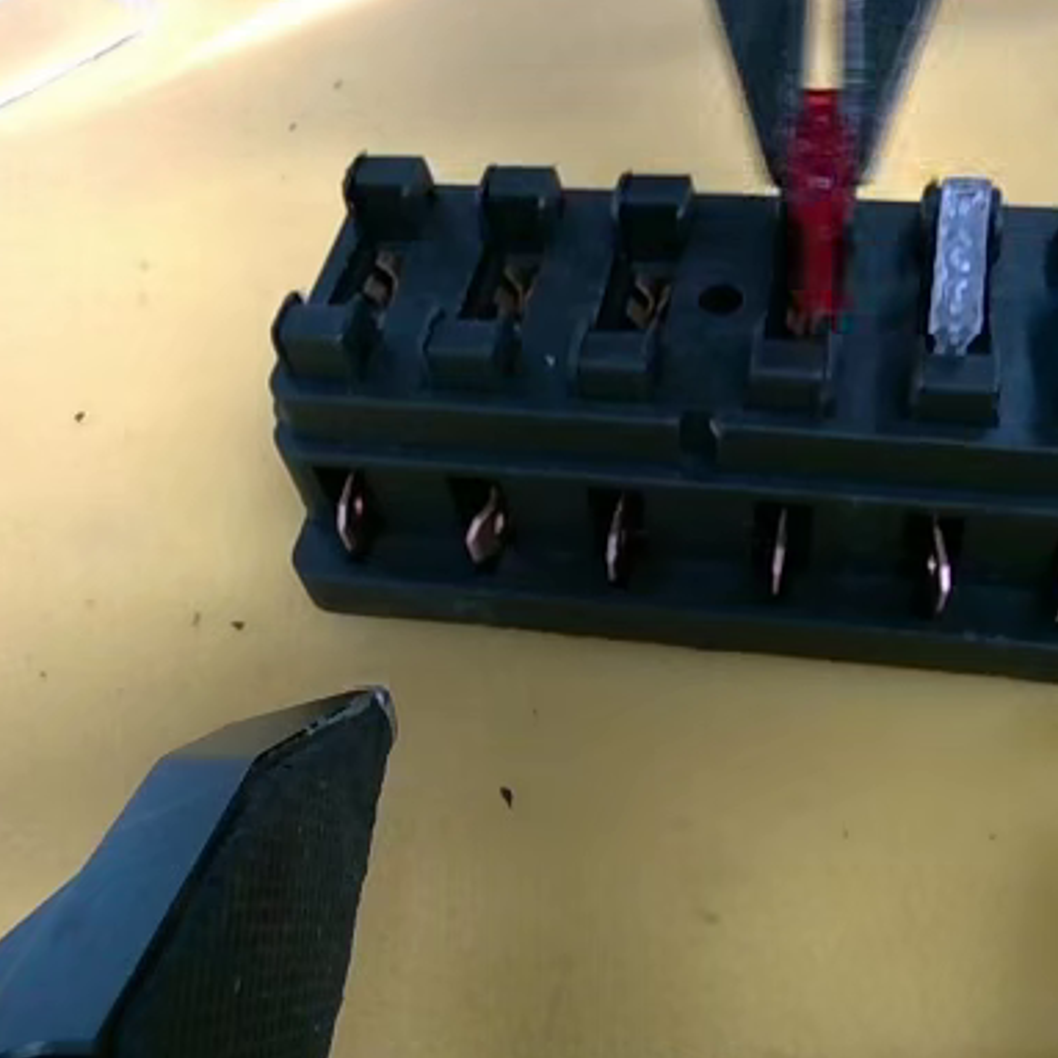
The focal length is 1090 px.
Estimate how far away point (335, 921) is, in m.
0.089
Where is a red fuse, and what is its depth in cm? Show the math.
Location: (816, 172)
Edge pixels: (820, 92), (820, 330)
Size in the image = 330 − 92 = 238 px
True size ≈ 2.2 cm
Depth = focal length × true size / size in the image = 1090 × 2.2 / 238 = 10.1 cm
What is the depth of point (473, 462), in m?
0.115
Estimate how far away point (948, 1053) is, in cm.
9.9
